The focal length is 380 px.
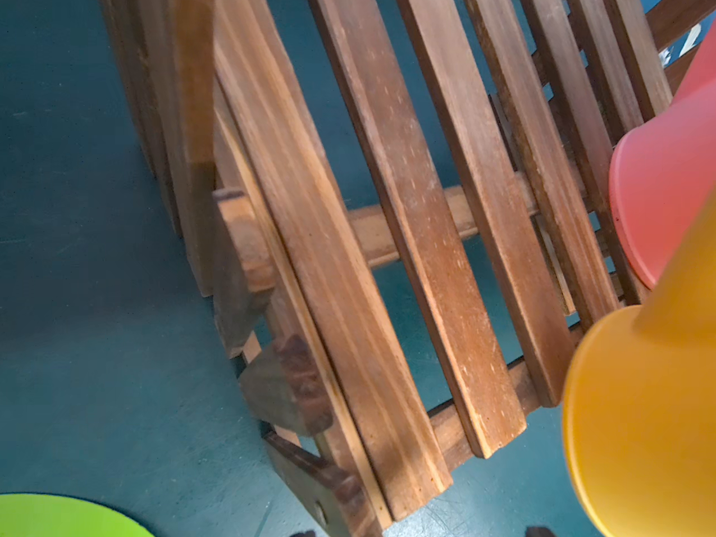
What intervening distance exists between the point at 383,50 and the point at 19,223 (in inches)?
8.10

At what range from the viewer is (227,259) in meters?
0.11

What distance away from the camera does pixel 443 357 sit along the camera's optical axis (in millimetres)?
128

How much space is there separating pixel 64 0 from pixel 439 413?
30.3 cm

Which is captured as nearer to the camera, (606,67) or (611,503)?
(611,503)

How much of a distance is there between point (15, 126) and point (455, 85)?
0.760ft

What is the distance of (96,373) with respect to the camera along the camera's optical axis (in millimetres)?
223

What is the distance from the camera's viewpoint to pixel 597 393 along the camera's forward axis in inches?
4.24

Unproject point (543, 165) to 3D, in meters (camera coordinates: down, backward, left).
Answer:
(-0.044, -0.166, -0.086)

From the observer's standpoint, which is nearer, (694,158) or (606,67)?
(694,158)

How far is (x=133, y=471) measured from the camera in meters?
0.21

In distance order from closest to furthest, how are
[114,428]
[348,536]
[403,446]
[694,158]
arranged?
[348,536] → [403,446] → [694,158] → [114,428]

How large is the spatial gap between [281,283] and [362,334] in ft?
0.09

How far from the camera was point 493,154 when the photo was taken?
15.5cm

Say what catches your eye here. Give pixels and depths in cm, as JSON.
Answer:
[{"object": "pink can", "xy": [666, 201], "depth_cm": 15.5}]

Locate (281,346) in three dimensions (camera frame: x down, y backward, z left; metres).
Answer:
(0.018, -0.092, 0.017)

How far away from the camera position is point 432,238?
135mm

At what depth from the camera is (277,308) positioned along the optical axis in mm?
111
